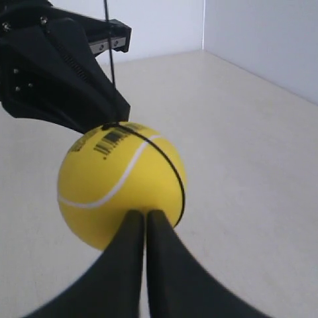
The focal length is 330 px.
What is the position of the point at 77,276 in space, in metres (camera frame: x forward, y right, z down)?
(0.288, -0.071, 0.102)

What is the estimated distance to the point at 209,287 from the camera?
0.07 meters

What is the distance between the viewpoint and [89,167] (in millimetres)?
117

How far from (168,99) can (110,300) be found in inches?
23.39

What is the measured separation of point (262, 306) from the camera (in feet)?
0.86

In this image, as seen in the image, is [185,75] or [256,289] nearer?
[256,289]

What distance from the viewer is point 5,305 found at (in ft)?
0.87

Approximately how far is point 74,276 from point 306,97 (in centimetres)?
52.4

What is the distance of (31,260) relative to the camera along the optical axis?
304mm

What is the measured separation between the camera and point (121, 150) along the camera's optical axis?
0.12 m

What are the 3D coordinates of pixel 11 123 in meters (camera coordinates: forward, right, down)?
(0.567, -0.258, -0.062)

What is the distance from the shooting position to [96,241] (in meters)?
0.12

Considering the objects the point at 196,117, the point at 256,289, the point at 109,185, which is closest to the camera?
the point at 109,185

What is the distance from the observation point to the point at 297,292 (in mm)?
271

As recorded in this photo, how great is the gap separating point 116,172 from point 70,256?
222mm

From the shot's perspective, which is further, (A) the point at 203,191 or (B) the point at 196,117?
(B) the point at 196,117

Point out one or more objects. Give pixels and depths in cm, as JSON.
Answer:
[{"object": "ball", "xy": [118, 182], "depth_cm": 11.5}]

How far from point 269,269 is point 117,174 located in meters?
0.23
